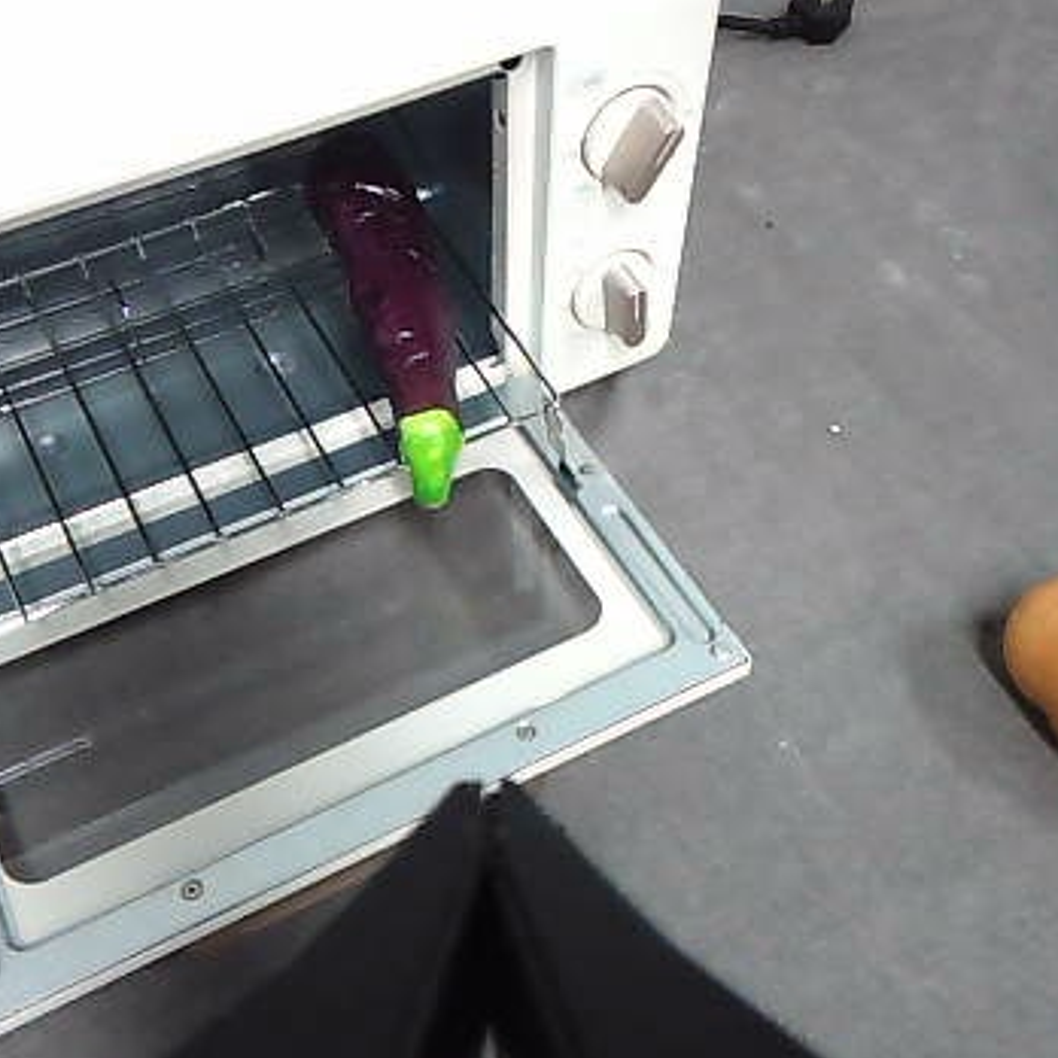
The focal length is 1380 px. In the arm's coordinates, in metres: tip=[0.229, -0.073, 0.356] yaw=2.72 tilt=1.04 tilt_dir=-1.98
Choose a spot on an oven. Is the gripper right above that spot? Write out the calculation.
Oven: at (34, 34)
Going straight down, the gripper lands: below the image
Gap right in the image ~ -0.146 m
Gap up in the image ~ 0.347 m
Image right, in the arm's axes = (cos(yaw), sin(yaw)) = (cos(2.72), sin(2.72)) = (-0.912, 0.409)
Image up, in the arm's axes = (-sin(yaw), cos(yaw)) = (-0.409, -0.912)
Move = gap right * image right + gap up * image up = -0.146 * (-0.912, 0.409) + 0.347 * (-0.409, -0.912) = (-0.009, -0.376) m
Target = tip + move = (0.229, -0.073) + (-0.009, -0.376) = (0.220, -0.449) m
Length of the move = sqrt((-0.009)**2 + (-0.376)**2) = 0.376 m
Lined up (within 0.02 m)? 0.376 >= 0.02, so no
